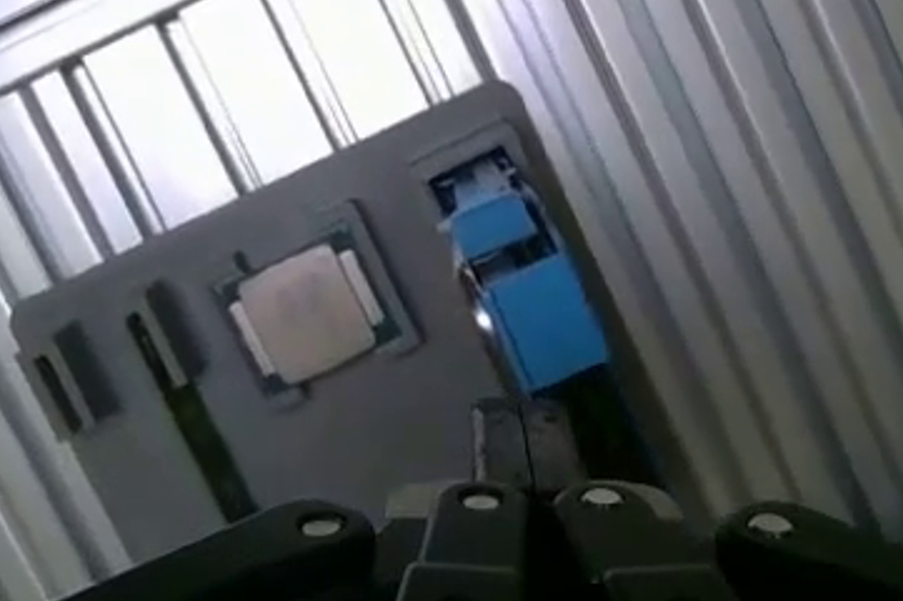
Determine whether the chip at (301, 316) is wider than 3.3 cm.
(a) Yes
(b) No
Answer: a
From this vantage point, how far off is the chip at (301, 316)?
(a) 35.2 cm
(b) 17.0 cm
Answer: a
